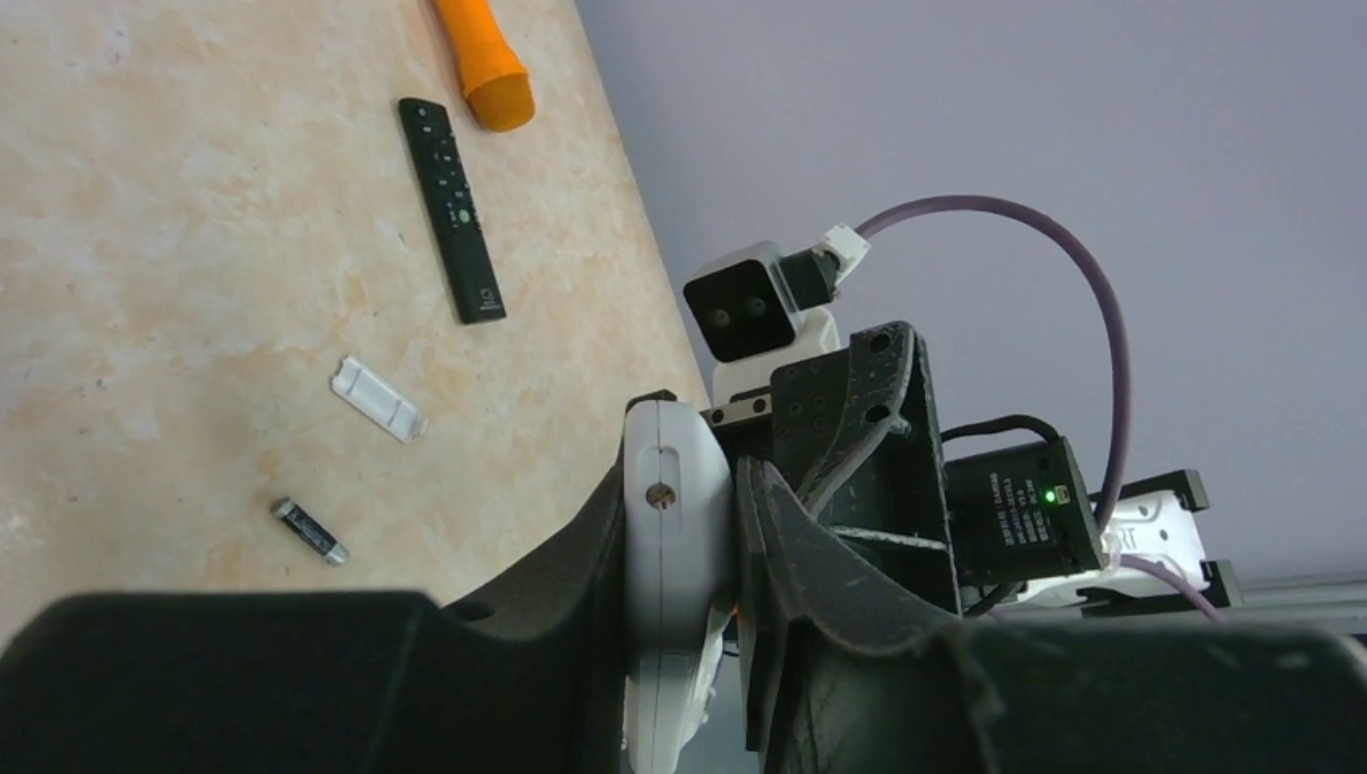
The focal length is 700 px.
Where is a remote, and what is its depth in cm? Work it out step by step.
Pixel: (453, 216)
Edge pixels: (418, 99), (484, 322)
Span in the image = sqrt((484 - 418)**2 + (322 - 99)**2) = 233 px
Physical span ~ 15.1 cm
Distance = focal length * physical span / span in the image = 700 * 15.1 / 233 = 45.4 cm
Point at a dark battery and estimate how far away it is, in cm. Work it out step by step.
Pixel: (305, 528)
Edge pixels: (277, 502), (344, 560)
Span in the image = sqrt((344 - 277)**2 + (560 - 502)**2) = 89 px
Physical span ~ 4.3 cm
Distance = focal length * physical span / span in the image = 700 * 4.3 / 89 = 33.8 cm
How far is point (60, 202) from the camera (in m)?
0.272
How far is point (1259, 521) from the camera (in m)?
0.709
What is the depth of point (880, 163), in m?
0.724
